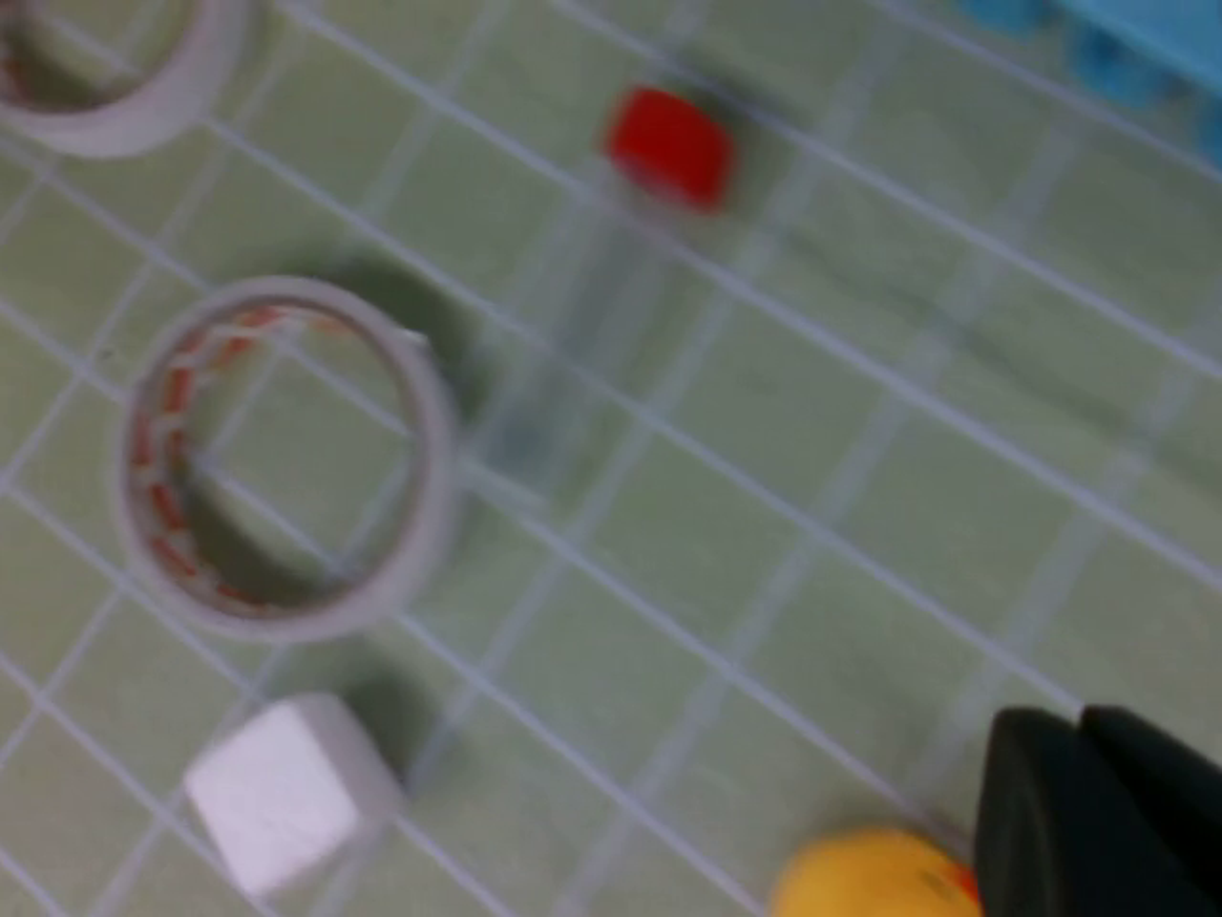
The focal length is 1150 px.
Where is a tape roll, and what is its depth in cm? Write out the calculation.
Pixel: (239, 314)
Opposite edges: (284, 277), (284, 640)
Size in the image = 640 - 277 = 363 px
Actual size: about 9.3 cm
Distance from the camera = focal length * actual size / size in the image = 1150 * 9.3 / 363 = 29.5 cm
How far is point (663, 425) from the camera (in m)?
0.287
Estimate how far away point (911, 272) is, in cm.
28.0
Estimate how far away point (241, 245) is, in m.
0.320
